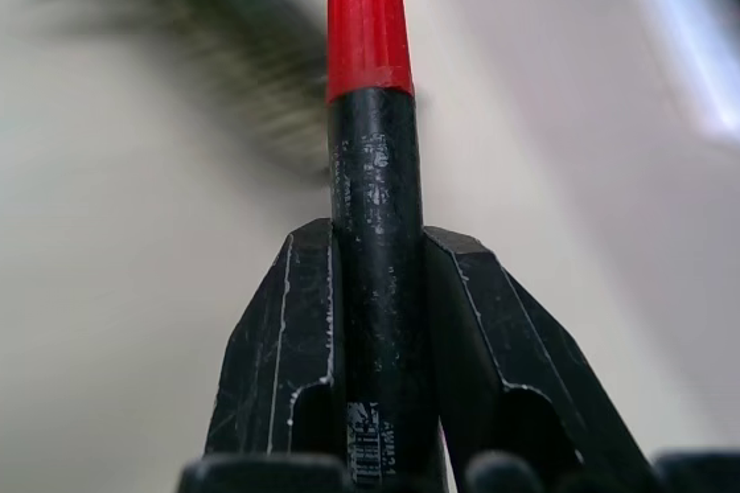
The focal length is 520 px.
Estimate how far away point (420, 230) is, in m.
0.092
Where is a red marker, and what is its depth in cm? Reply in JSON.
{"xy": [369, 31], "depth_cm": 10.3}
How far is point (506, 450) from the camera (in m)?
0.062
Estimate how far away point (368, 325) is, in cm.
8.2
